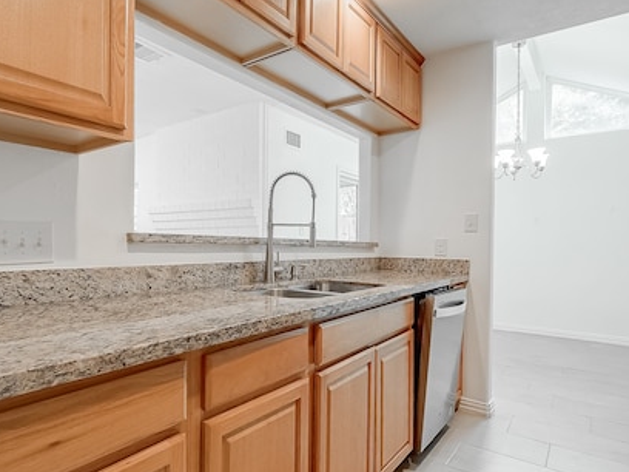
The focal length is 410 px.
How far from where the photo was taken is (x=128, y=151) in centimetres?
132

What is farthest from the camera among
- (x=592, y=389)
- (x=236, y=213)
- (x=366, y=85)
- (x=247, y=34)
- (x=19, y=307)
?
(x=236, y=213)

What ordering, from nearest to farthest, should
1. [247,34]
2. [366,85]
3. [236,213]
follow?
[247,34] → [366,85] → [236,213]

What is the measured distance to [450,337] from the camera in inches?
88.3

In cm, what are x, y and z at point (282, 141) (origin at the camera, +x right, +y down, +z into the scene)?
(-37, -106, 453)

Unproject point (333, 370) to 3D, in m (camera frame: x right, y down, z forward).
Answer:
(0.05, 0.42, 1.34)

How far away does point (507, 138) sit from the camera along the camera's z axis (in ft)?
18.8

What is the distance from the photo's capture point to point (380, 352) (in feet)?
5.35

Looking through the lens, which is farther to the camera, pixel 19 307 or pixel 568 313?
pixel 568 313

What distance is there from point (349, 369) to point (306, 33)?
127 centimetres

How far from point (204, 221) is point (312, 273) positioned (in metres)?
2.69

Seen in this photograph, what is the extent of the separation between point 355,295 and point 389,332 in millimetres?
343

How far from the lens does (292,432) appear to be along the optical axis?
3.91 ft

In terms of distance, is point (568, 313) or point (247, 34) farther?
point (568, 313)

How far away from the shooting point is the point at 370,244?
285 cm

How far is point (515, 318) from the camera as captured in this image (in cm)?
535

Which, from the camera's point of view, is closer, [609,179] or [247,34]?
[247,34]

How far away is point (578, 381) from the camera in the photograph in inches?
137

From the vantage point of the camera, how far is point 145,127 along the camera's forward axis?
497 cm

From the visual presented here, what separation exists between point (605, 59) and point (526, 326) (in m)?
2.93

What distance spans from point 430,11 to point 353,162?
3503 mm

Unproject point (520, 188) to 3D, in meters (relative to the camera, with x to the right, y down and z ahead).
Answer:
(2.43, -0.59, 5.33)

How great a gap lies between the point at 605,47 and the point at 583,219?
184 cm
